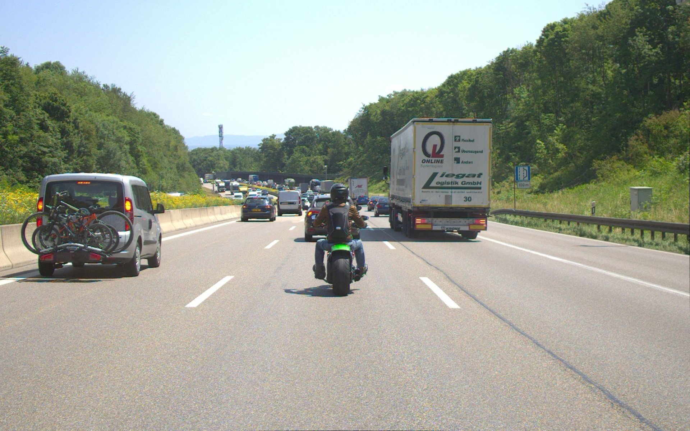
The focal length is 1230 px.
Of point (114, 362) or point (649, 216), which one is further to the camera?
point (649, 216)

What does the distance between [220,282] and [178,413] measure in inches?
479

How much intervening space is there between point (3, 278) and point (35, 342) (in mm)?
9079

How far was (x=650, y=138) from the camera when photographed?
7027cm

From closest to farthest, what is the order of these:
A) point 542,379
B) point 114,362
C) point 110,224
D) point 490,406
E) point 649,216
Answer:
point 490,406 → point 542,379 → point 114,362 → point 110,224 → point 649,216

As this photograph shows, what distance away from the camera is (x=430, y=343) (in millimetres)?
12474

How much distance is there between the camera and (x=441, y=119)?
39097 mm

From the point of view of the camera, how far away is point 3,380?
992cm

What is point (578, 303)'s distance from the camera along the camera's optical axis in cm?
1725

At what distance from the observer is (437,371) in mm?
10490

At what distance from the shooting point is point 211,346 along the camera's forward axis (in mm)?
12062

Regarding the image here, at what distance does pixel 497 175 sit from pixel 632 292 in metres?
20.2

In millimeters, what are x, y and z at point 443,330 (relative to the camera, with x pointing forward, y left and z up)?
(13856, -1131, -1342)

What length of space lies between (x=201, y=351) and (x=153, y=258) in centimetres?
1239

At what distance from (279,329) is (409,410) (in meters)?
5.35

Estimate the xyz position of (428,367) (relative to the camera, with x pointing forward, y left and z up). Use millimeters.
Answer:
(10694, -750, -1351)

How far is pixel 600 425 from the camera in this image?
8140mm

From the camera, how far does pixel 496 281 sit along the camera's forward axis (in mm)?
21434

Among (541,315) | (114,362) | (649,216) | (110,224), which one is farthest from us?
(649,216)

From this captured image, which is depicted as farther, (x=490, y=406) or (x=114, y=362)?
(x=114, y=362)

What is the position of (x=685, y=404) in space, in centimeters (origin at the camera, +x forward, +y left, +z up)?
(892, -248, -140)

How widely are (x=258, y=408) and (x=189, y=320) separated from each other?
6.15 m
